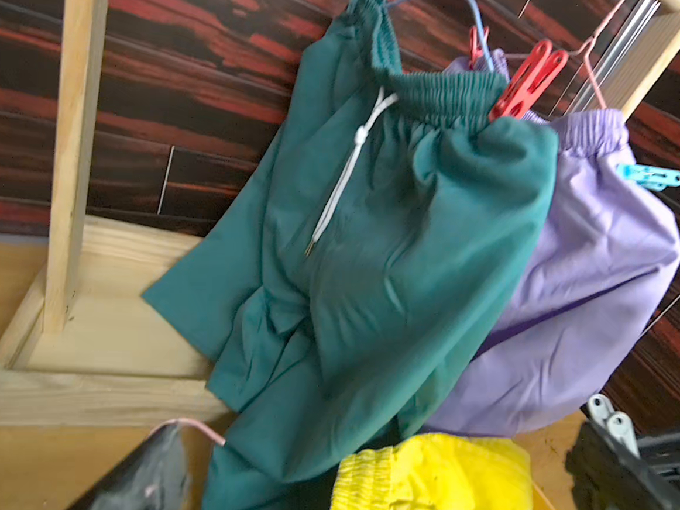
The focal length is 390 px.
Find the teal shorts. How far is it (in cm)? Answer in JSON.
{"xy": [339, 337], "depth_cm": 34.6}
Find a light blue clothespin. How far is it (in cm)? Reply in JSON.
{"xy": [655, 178], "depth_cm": 34.4}
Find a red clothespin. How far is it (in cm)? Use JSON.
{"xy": [545, 61], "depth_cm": 25.1}
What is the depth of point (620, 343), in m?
0.335
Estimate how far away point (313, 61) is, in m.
0.460
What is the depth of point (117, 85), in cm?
45.8
